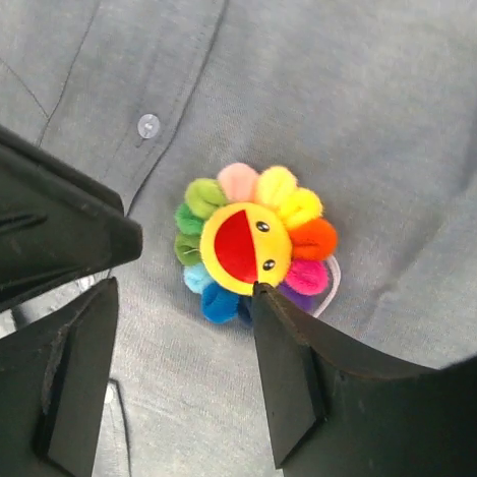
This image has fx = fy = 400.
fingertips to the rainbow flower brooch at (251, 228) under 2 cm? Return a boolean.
false

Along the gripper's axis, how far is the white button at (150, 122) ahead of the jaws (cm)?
Approx. 8.2 cm.

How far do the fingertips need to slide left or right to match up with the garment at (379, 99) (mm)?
75 mm to the right, approximately.

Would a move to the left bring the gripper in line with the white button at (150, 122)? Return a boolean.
true

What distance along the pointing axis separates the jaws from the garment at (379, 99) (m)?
Approximately 0.058 m.

